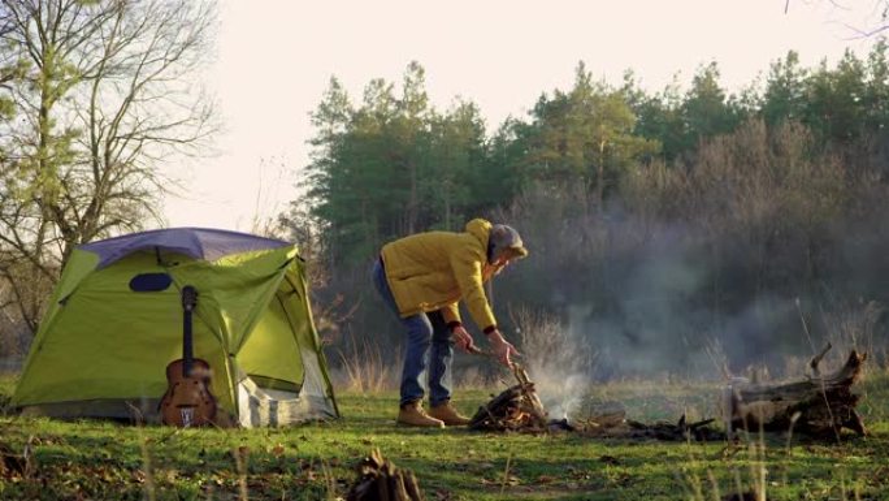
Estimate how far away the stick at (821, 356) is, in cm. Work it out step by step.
Endpoints: (828, 341), (813, 377)
Physical size ≈ 29.3 cm
Size in the image = √((828 − 813)² + (377 − 341)²) = 39 px
Focal length ≈ 1020 px
Distance = focal length × physical size / size in the image = 1020 × 29.3 / 39 = 766.3 cm
